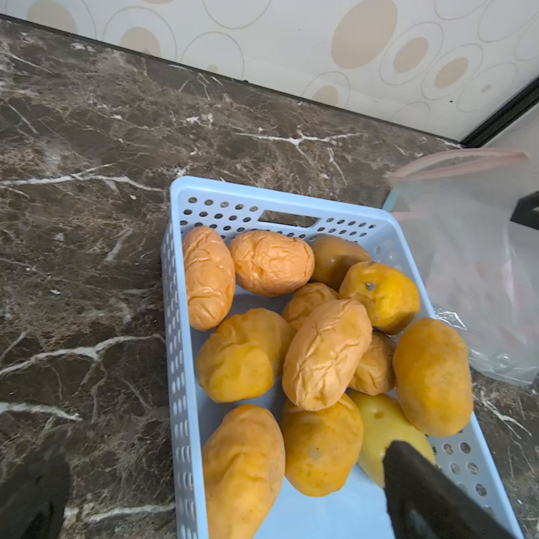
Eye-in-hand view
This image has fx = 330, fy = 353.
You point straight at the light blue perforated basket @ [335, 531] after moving 9.1 cm to the right and 22.1 cm down.
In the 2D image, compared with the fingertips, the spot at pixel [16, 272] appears higher.
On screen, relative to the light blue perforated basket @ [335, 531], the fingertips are higher.
